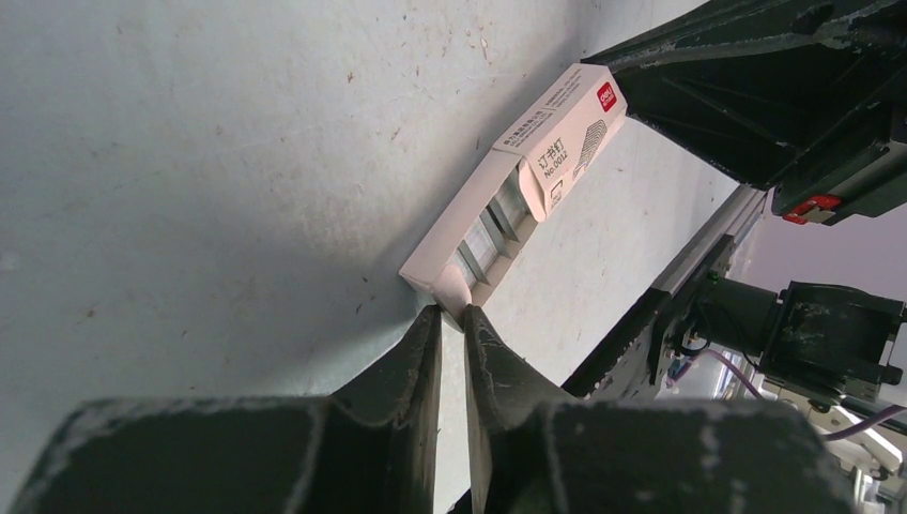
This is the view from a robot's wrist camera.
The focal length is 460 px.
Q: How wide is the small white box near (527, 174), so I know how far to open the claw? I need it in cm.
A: 3.0 cm
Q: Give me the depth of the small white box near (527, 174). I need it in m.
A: 0.147 m
